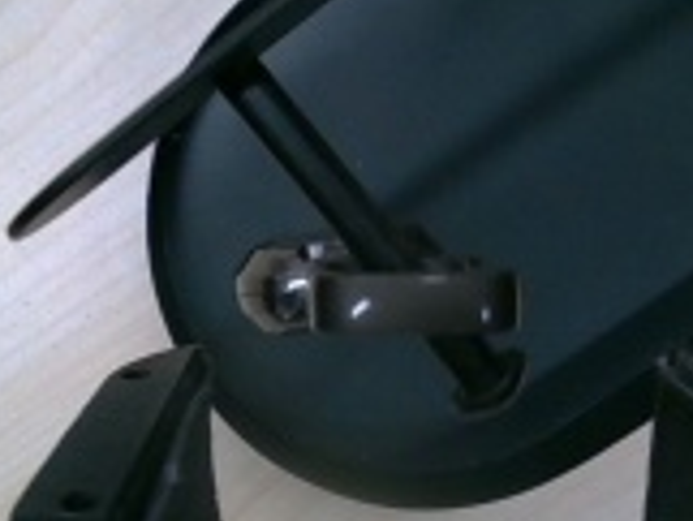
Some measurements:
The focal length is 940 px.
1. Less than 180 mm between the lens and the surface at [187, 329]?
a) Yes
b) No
b
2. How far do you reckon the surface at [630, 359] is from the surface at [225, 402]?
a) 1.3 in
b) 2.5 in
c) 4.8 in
c
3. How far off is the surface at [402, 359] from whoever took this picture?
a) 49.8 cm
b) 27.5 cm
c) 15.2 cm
b
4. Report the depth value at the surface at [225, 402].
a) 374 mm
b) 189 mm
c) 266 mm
c
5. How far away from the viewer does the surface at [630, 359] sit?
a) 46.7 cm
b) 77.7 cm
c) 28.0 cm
c
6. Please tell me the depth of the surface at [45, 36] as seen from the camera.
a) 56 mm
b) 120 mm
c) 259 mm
c
